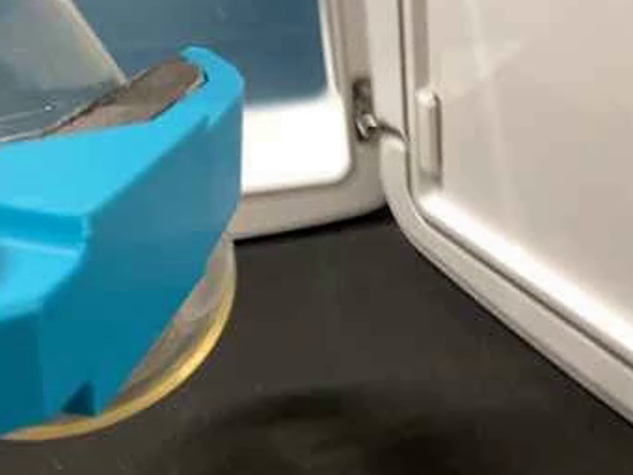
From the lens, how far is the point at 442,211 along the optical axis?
338 mm

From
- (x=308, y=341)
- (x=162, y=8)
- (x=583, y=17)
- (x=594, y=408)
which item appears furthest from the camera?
(x=162, y=8)

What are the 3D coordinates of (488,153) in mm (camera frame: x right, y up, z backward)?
(64, 31, -298)

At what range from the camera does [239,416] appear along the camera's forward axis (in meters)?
0.311

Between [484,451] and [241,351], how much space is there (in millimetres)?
110

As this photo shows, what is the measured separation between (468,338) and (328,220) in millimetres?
105

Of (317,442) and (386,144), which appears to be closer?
(317,442)

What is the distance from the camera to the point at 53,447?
31.1cm

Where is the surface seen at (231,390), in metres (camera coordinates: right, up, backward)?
(-0.032, -0.059, -0.322)

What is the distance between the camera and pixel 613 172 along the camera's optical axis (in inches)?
9.58

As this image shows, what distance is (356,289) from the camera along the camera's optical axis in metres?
0.363

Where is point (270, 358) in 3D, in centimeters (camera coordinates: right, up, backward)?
(-1.8, -4.9, -33.4)

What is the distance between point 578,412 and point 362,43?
0.177 m

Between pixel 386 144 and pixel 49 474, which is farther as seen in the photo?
pixel 386 144

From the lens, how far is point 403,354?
326mm

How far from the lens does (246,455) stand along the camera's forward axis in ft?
0.968

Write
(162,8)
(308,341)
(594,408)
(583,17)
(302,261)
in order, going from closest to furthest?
1. (583,17)
2. (594,408)
3. (308,341)
4. (302,261)
5. (162,8)

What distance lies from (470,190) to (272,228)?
0.118 metres

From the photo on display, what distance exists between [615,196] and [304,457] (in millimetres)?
140

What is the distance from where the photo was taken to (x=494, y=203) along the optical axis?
307 mm

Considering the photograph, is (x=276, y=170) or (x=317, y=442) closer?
(x=317, y=442)

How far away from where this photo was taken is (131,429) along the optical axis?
0.313 meters

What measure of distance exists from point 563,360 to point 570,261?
0.042 metres
